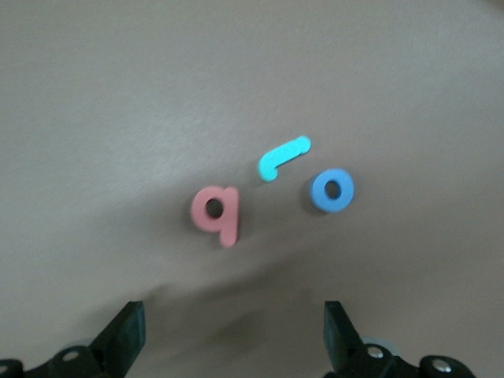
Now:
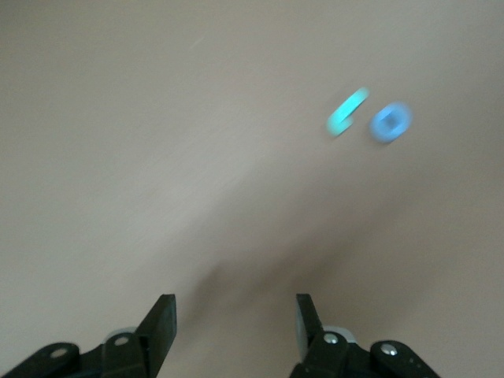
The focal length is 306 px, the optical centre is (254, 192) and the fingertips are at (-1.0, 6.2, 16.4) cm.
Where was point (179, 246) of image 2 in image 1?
out of view
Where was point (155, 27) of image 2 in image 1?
out of view
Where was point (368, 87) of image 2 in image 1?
[310, 138]
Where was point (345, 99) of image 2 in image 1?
[279, 144]
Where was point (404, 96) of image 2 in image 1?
[350, 163]
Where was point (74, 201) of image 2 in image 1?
out of view
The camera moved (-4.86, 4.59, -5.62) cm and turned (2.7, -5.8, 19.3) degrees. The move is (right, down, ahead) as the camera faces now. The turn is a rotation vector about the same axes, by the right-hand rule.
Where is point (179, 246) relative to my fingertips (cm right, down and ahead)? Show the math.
Match in image 1: out of view, so can't triangulate
Depth ~ 22.5 cm
Right of the camera = (x - centre x) * depth / focal length = (179 - 254) * 22.5 / 306 = -5.5 cm
Down from the camera = (y - centre y) * depth / focal length = (246 - 192) * 22.5 / 306 = 4.0 cm
Offset = (right, down, depth) - fingertips = (-5.5, 4.0, 22.5) - (-1.0, 6.2, 16.4) = (-4.5, -2.2, 6.1) cm
Between the fingers? no
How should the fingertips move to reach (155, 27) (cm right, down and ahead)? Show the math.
Match in image 1: out of view, so can't triangulate
Depth ~ 22.7 cm
Right of the camera ~ -7.4 cm
Down from the camera ~ -12.4 cm
Offset = (right, down, depth) - fingertips = (-7.4, -12.4, 22.7) - (-1.0, 6.2, 16.4) = (-6.4, -18.6, 6.3) cm
Between the fingers? no
